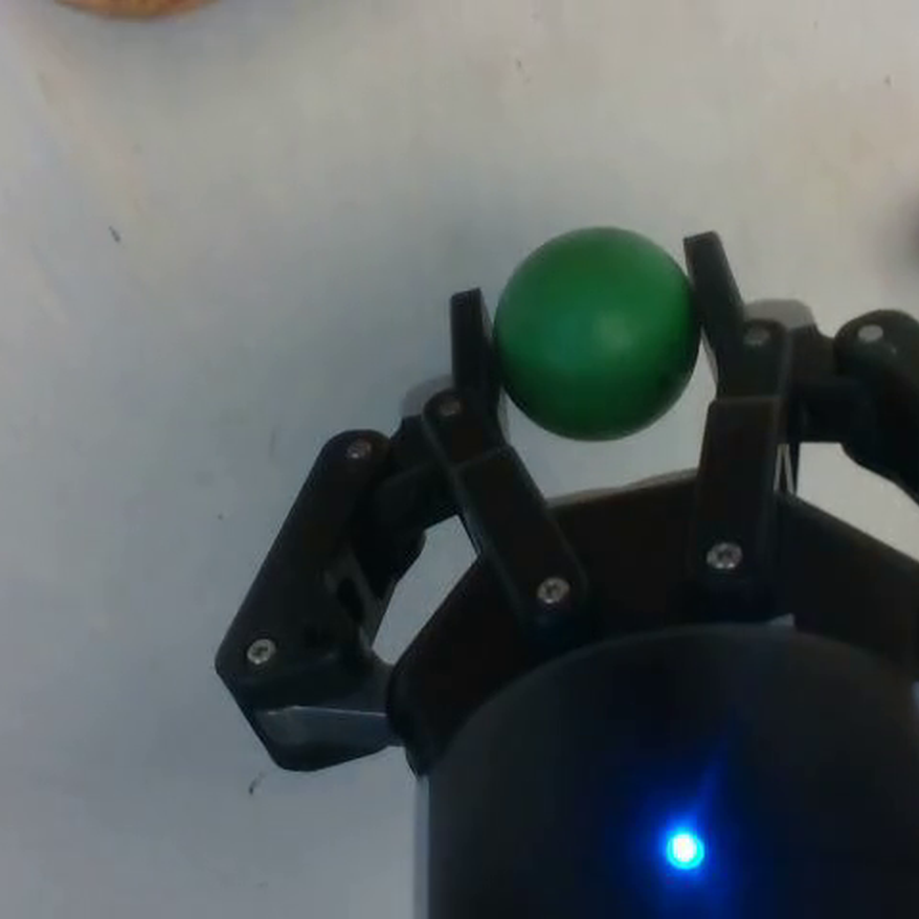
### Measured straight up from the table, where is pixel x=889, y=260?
0 mm

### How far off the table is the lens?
320 mm

